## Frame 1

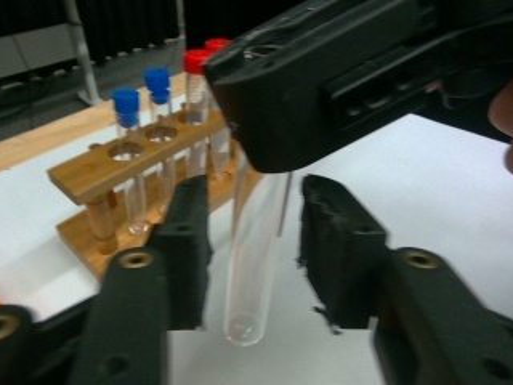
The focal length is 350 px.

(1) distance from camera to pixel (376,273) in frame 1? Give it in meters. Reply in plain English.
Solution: Roughly 0.078 meters.
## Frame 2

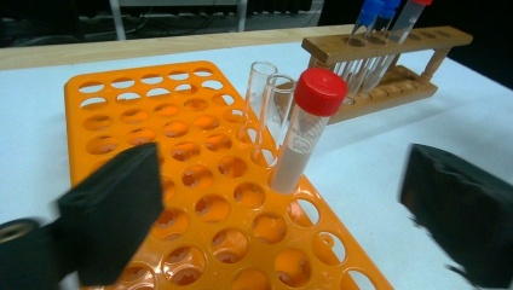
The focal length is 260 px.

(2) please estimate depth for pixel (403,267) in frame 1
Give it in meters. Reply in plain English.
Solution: Maybe 0.070 meters.
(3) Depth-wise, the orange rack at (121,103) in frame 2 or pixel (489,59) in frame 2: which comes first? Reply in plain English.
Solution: The orange rack at (121,103) in frame 2, by the look of it.
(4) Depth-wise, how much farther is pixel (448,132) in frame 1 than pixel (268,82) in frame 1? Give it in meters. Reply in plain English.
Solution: Estimated 0.369 meters.
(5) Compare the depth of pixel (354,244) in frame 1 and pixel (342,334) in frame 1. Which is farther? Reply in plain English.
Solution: Pixel (342,334) in frame 1 is farther.
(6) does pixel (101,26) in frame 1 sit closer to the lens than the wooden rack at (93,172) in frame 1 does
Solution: no
